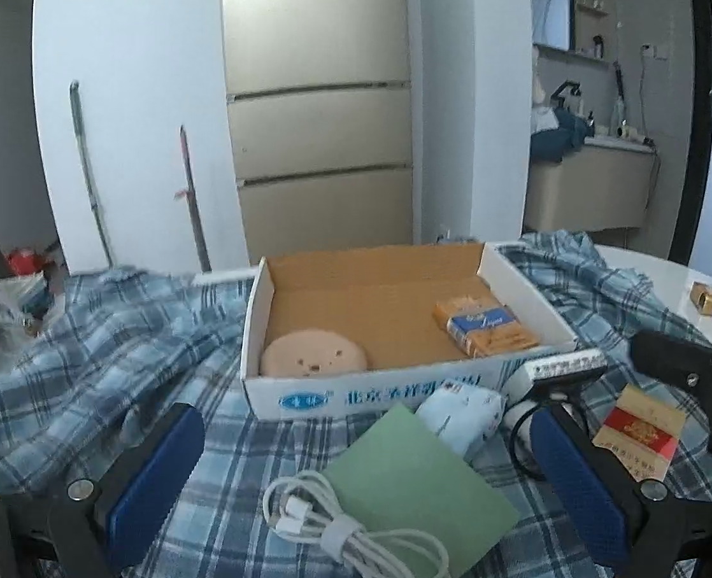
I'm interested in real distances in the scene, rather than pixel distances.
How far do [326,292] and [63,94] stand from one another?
1646mm

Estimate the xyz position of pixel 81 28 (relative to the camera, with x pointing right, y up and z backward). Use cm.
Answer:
(-114.9, 107.9, -104.4)

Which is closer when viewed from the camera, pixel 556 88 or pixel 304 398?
pixel 304 398

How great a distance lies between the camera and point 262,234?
1143 millimetres

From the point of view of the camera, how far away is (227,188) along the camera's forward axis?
1.541 m

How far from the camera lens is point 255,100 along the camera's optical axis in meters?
0.960

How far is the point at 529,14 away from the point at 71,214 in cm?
202.1

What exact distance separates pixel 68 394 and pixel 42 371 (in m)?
0.033

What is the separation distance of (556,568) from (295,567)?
0.446 ft

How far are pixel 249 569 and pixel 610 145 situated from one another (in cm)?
175.8

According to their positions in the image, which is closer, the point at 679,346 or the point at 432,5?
the point at 679,346

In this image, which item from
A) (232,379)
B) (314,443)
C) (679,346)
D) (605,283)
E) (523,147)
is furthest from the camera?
(523,147)

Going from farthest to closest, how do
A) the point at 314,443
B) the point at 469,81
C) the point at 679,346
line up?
the point at 469,81 → the point at 314,443 → the point at 679,346

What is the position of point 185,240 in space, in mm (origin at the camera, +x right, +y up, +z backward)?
(-746, 213, -1593)

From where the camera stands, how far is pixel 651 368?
0.120m

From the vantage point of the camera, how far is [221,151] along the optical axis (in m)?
1.467

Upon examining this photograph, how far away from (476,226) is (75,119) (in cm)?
170.1

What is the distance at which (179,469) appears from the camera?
0.277 ft

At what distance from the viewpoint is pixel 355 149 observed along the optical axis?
108.7 cm

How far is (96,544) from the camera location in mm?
46

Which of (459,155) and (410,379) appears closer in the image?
(410,379)

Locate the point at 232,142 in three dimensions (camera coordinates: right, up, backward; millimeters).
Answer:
(-345, 409, -1002)

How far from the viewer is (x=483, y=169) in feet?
4.219
